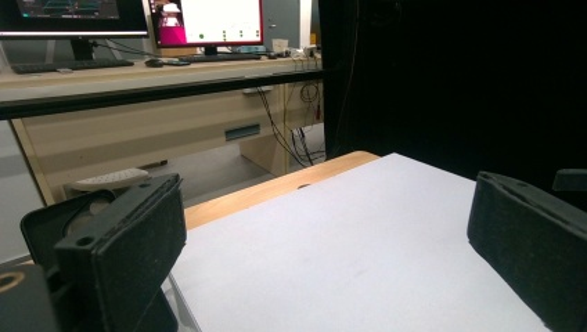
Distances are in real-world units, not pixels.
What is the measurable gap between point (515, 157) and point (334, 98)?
84.2 centimetres

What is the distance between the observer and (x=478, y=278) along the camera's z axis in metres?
0.36

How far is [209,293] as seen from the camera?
0.34 metres

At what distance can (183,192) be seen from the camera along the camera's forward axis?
179.2cm

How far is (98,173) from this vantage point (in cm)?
130.9

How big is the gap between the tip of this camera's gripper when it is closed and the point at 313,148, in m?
2.02

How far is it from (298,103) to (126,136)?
958 mm

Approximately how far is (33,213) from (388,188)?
19.85 inches

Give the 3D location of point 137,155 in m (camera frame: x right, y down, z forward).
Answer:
(-0.725, -0.046, 1.385)

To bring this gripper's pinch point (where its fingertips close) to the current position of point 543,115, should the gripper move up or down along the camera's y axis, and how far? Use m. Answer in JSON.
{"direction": "up", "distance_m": 0.182}

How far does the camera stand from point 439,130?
1.41 m

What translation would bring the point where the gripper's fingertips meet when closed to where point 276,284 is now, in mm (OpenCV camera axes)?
(-31, 132, 239)

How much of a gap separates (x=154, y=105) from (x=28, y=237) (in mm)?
1204

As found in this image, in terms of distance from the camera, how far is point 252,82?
4.051 ft

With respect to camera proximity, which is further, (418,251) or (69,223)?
(418,251)

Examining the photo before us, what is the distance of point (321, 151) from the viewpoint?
7.182ft

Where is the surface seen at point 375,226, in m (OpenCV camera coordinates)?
(0.124, 0.092, 0.457)

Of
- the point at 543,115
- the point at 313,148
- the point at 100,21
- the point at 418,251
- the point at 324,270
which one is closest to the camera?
the point at 324,270

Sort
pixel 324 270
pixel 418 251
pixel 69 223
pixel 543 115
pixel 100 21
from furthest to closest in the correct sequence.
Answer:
pixel 100 21
pixel 543 115
pixel 418 251
pixel 324 270
pixel 69 223

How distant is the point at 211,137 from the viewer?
157.3cm

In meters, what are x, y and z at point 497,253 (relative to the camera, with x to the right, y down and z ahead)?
(0.057, 0.025, 0.084)

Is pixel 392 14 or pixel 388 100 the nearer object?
pixel 392 14

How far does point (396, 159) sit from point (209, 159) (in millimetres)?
1786

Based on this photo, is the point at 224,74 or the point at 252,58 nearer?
the point at 224,74

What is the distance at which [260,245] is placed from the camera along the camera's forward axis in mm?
417

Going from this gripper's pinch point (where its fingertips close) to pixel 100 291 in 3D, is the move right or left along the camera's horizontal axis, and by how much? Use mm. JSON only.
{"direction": "left", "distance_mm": 47}

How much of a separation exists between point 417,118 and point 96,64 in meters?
1.56
